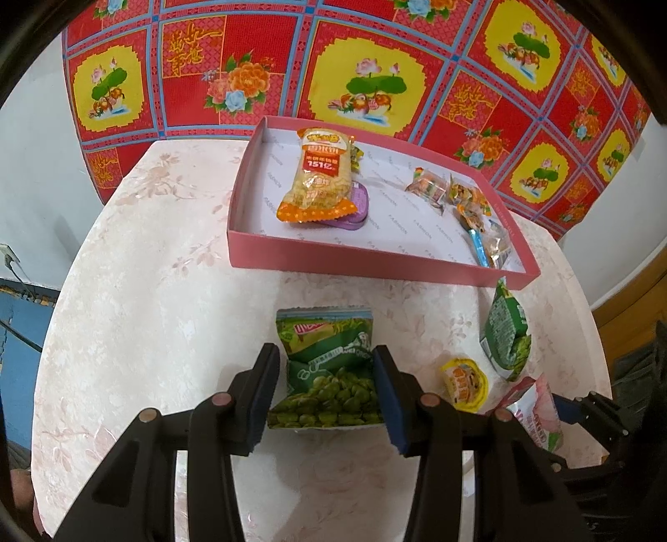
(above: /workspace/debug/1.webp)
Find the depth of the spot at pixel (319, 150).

Relative to the camera, the spot at pixel (319, 150) sits at a depth of 17.1 cm.

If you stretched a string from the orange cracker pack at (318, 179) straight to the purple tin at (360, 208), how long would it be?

The actual distance between the orange cracker pack at (318, 179) and the purple tin at (360, 208) is close to 4.1 cm.

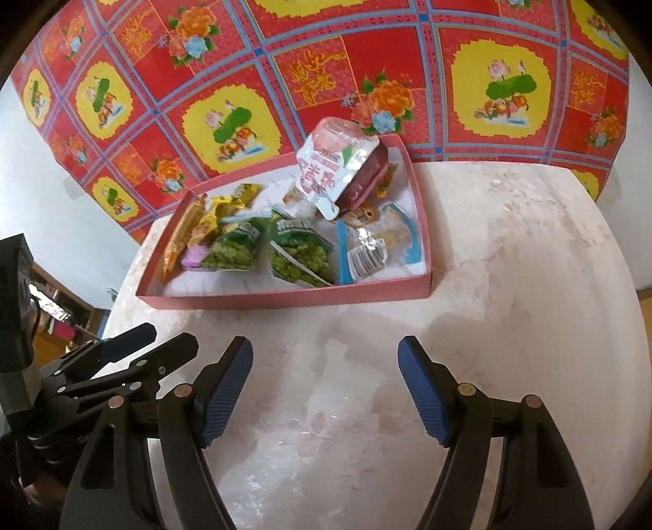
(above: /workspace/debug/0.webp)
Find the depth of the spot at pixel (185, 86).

The photo places the spot at pixel (185, 86) at a depth of 17.7 cm.

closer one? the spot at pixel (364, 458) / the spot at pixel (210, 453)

Between the spot at pixel (364, 458) and the spot at pixel (210, 453), the one more in the foreground is the spot at pixel (364, 458).

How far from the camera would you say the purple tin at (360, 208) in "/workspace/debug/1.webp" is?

The camera is separated from the purple tin at (360, 208) in "/workspace/debug/1.webp" by 18.2 cm.

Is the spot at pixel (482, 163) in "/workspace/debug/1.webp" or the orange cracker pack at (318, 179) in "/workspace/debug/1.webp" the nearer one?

Measured from the camera, the closer of the spot at pixel (482, 163) in "/workspace/debug/1.webp" and the orange cracker pack at (318, 179) in "/workspace/debug/1.webp" is the orange cracker pack at (318, 179) in "/workspace/debug/1.webp".

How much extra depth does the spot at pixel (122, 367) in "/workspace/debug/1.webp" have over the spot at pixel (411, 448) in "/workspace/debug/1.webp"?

How much farther the spot at pixel (122, 367) in "/workspace/debug/1.webp" is than the spot at pixel (411, 448) in "/workspace/debug/1.webp" from the camera: 4.0 cm.

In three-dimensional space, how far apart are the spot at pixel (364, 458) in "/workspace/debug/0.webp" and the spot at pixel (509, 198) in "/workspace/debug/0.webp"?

The distance from the spot at pixel (364, 458) in "/workspace/debug/0.webp" to the spot at pixel (509, 198) in "/workspace/debug/0.webp" is 23.7 cm.

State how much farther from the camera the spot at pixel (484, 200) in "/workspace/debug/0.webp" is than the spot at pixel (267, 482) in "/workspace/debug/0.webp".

From the camera, the spot at pixel (484, 200) in "/workspace/debug/0.webp" is more distant than the spot at pixel (267, 482) in "/workspace/debug/0.webp" by 6.7 cm.

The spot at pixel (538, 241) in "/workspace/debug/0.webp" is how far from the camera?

The spot at pixel (538, 241) in "/workspace/debug/0.webp" sits 14.7 cm from the camera.

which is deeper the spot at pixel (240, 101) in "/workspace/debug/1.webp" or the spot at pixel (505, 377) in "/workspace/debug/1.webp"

Comparing the spot at pixel (240, 101) in "/workspace/debug/1.webp" with the spot at pixel (505, 377) in "/workspace/debug/1.webp", the object at greater depth is the spot at pixel (240, 101) in "/workspace/debug/1.webp".

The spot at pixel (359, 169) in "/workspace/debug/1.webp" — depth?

The z-distance from the camera to the spot at pixel (359, 169) in "/workspace/debug/1.webp" is 24.2 cm.

